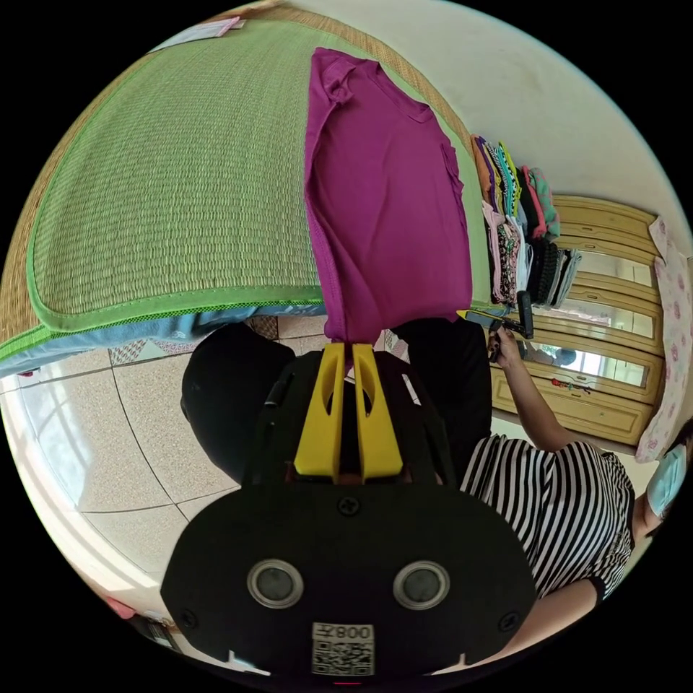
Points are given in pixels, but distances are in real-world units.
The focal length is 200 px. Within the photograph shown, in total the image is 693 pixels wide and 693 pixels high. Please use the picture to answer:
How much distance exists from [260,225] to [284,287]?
0.202ft

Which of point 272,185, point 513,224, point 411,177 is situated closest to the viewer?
point 272,185

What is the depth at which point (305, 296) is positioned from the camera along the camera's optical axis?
0.19 meters

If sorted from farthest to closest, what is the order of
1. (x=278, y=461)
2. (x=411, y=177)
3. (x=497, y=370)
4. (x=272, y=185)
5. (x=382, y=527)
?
(x=497, y=370), (x=411, y=177), (x=272, y=185), (x=278, y=461), (x=382, y=527)

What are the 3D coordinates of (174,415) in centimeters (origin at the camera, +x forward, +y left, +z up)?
(49.7, 57.6, -20.3)

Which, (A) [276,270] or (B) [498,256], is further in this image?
(B) [498,256]

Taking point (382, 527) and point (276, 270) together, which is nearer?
point (382, 527)

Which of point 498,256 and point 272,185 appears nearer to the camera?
point 272,185

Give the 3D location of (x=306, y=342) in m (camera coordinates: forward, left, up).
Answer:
(0.747, 0.164, 0.040)

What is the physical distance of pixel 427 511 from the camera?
0.145 ft

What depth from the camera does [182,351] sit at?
49.1 centimetres

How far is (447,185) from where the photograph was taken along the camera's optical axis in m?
0.35

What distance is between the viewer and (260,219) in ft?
0.48

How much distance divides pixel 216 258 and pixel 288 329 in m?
0.57

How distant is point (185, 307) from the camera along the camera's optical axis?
0.399ft

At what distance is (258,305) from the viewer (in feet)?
0.52

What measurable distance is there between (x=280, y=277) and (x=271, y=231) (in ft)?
0.15

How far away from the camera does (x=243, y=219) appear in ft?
0.45

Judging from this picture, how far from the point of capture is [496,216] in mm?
599

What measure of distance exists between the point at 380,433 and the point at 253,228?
0.18 meters

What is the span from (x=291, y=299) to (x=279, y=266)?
32 millimetres

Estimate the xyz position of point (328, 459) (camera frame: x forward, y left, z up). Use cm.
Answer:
(6.4, 0.8, -3.6)

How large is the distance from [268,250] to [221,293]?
56mm
